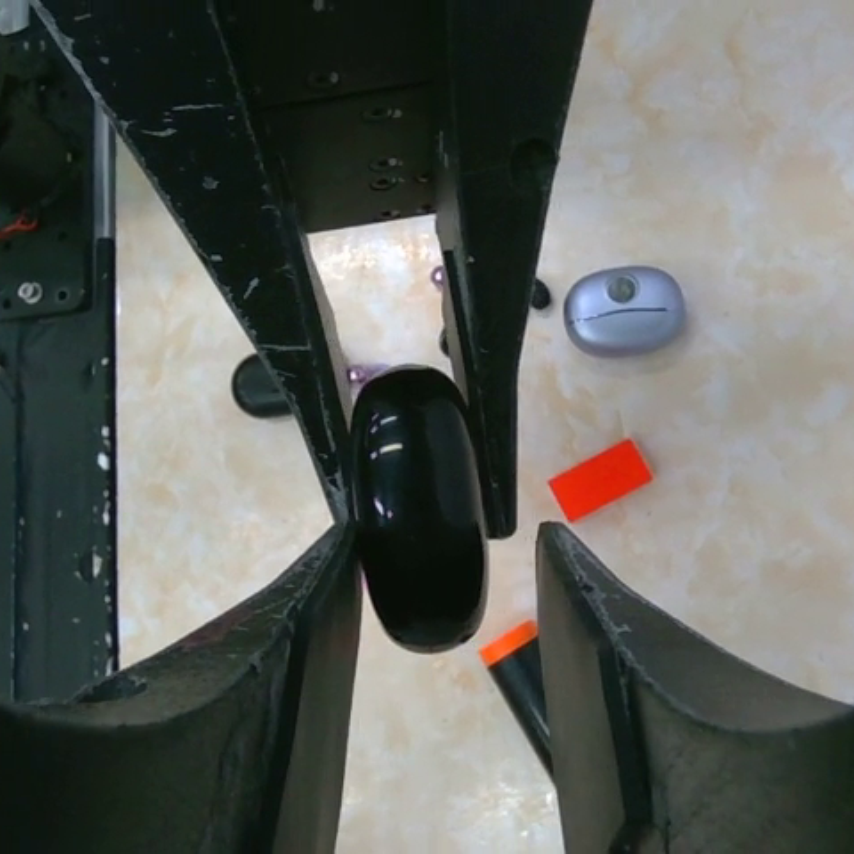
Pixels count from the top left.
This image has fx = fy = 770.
The width across the grey oval pod works out to 63 millimetres.
A straight line from the small red block at x=611, y=475 to the grey oval pod at x=625, y=303 would be 91 millimetres long.
The z-distance from the camera to the grey oval pod is 403 millimetres.
